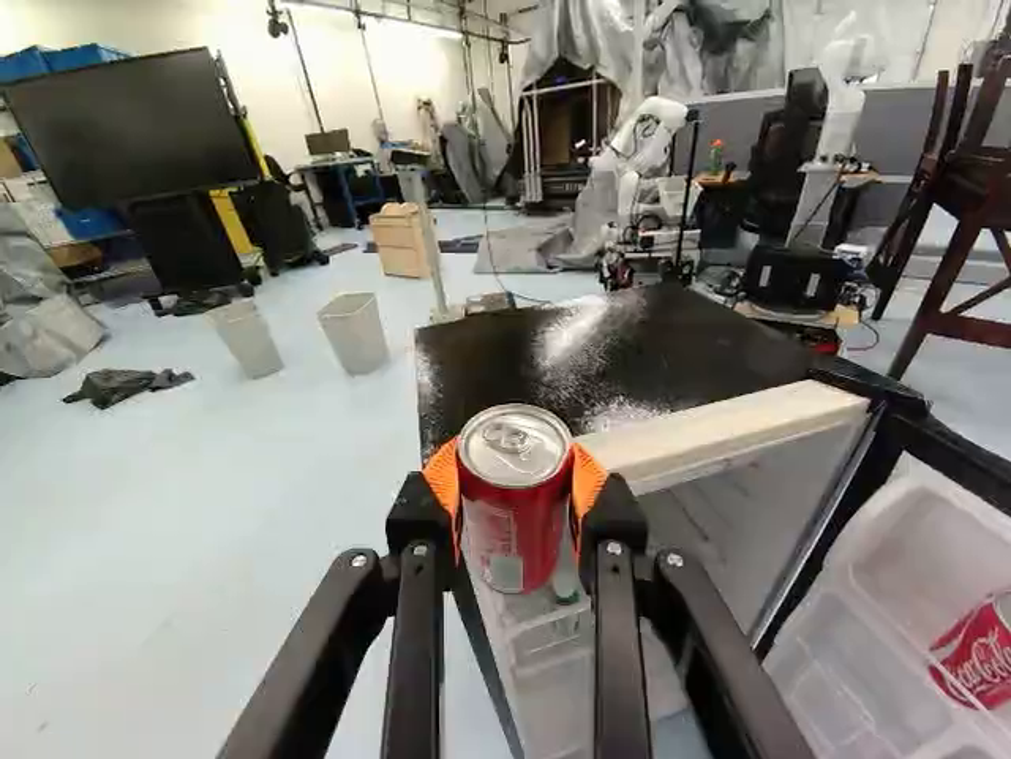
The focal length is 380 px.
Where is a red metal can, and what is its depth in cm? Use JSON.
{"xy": [514, 449], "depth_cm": 18.1}
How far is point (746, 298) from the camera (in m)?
1.581
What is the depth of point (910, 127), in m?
2.315
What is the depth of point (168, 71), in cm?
246.7
